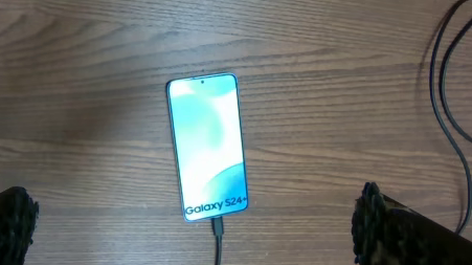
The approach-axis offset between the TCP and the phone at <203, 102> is 10 inches.
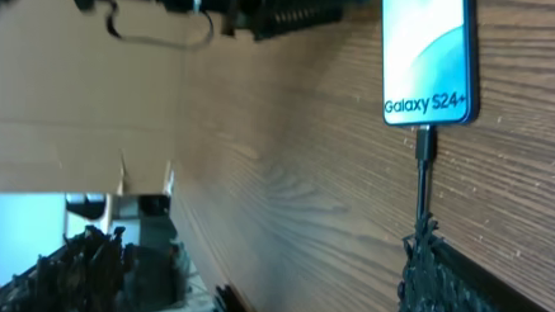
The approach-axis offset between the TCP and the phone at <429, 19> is 8 inches.
